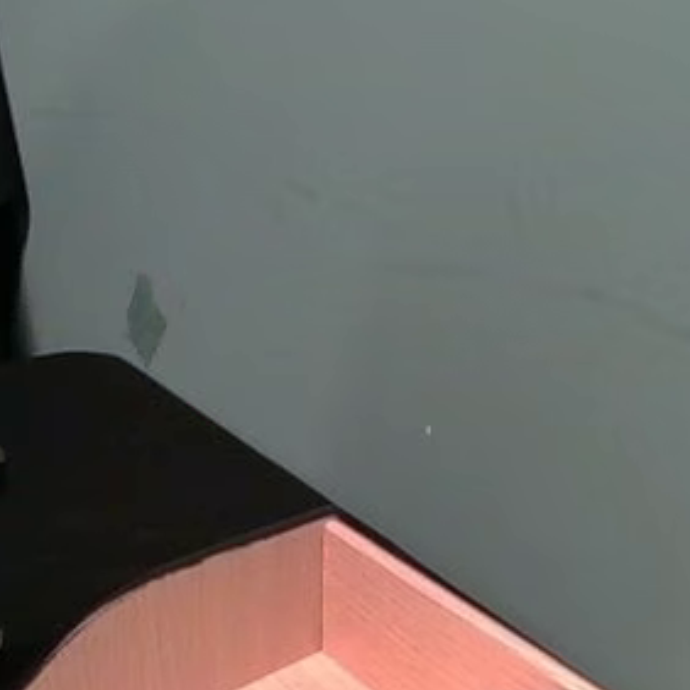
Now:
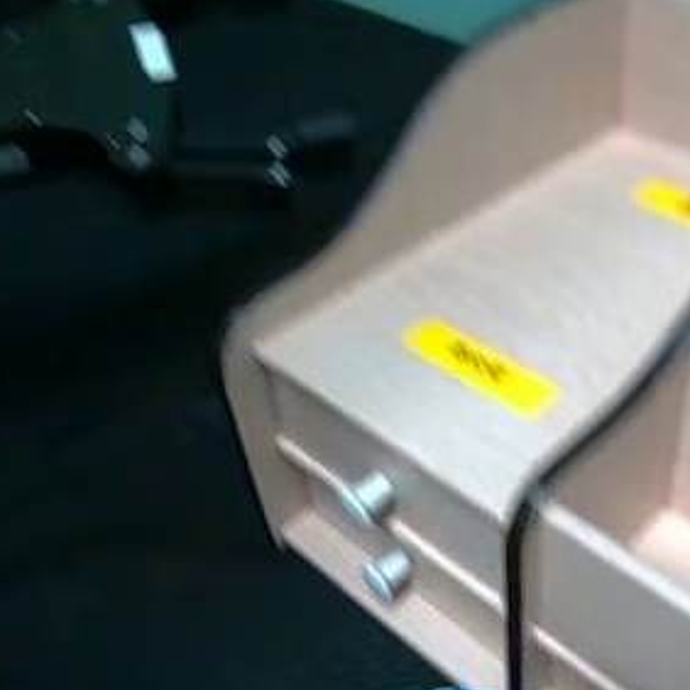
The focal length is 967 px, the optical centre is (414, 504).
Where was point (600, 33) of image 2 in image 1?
[290, 573]
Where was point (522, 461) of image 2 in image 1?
out of view
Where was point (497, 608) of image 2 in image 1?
out of view
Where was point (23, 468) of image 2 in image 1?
out of view
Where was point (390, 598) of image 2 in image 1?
out of view
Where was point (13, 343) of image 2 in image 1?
out of view
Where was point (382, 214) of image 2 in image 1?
out of view
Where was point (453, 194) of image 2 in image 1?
out of view
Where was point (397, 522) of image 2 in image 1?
out of view
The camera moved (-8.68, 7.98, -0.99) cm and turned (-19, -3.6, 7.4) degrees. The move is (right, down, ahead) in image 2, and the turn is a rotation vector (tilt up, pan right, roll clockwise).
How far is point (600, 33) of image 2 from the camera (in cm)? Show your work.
Match in image 1: (290, 573)
Lens distortion: small
Corrected for the turn = (290, 573) rotated by (19, 3.6, -7.4) degrees = (338, 260)
Disparity in x = 338 - 600 = -262 px
Pixels from centre = 338 - 414 = -76 px
Depth = (focal length * move right - pixels from centre * move ahead) / disparity = (967 * (-8.68) - (-76) * (-0.99)) / (-262) = (-8393.56 - 75.24) / (-262) = -8468.8 / (-262) = 32.3 cm
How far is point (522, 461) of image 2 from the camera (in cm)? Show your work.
Match in image 1: out of view, so can't triangulate
Depth by eye ~ 24.5 cm
